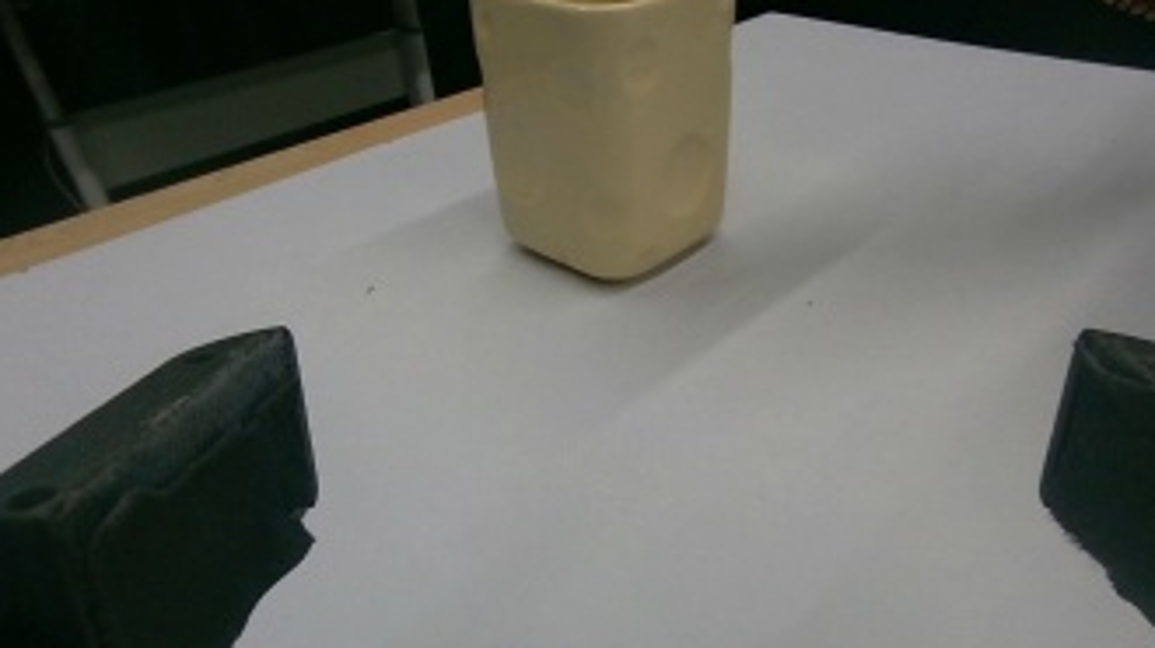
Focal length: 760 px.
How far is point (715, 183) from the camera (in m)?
0.326
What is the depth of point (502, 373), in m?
0.277
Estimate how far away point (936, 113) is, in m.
0.472
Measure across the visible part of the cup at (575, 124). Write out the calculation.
Real span ≈ 9.8 cm
Endpoints: (488, 124), (729, 124)
Span in pixels = 729 - 488 = 241 px
